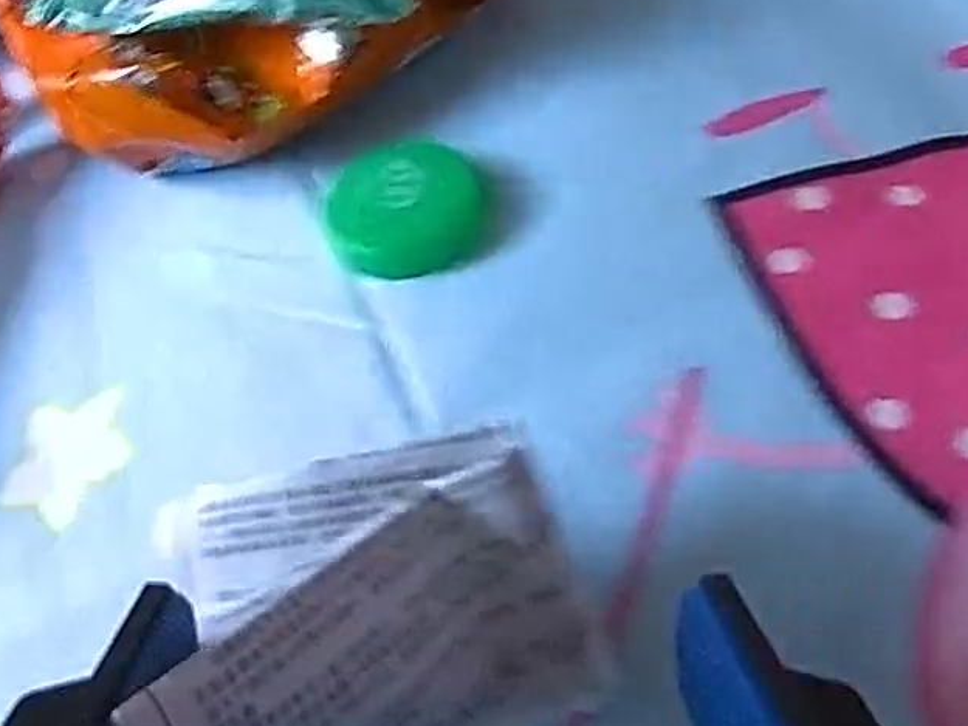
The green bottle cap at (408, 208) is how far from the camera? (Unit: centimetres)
around 21.3cm
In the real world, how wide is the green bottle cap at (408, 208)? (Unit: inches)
around 1.5in
